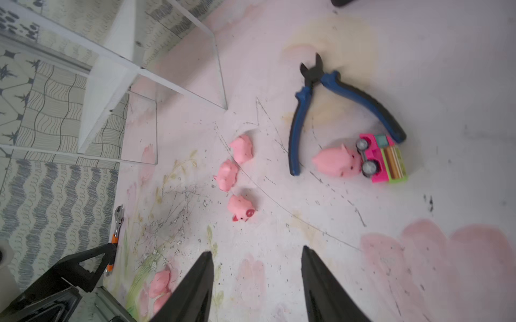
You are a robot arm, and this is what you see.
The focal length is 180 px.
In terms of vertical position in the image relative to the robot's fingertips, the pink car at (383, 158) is further up.
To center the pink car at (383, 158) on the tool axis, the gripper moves 5 inches right and 0 inches up.
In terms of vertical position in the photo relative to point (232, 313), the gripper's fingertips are further up.
